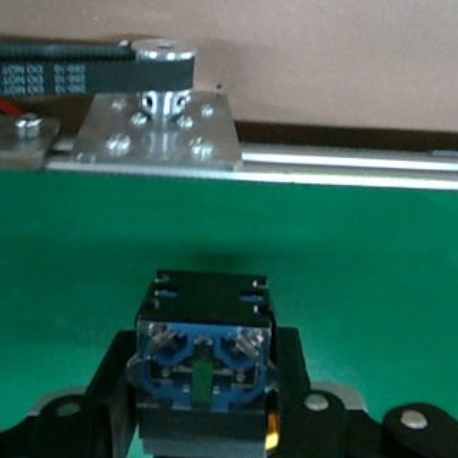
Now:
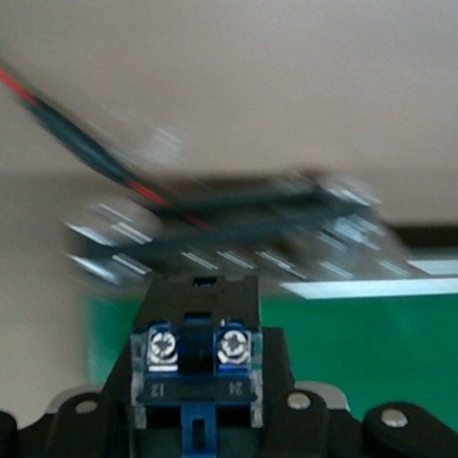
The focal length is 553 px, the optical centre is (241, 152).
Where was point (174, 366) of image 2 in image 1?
moved
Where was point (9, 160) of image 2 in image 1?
out of view
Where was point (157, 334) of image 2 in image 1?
moved
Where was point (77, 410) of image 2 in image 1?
on the gripper
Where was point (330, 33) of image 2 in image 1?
out of view
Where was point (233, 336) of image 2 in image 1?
moved
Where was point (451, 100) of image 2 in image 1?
out of view
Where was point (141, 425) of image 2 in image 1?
on the gripper
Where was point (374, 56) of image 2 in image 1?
out of view
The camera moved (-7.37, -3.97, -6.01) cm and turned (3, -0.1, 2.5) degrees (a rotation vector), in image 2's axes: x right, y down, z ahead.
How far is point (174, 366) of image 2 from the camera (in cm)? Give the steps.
Match in image 1: it moved, so can't triangulate
Depth ≈ 11.1 cm
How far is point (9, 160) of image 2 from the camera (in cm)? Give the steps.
Match in image 1: out of view, so can't triangulate
Depth ≈ 25.2 cm
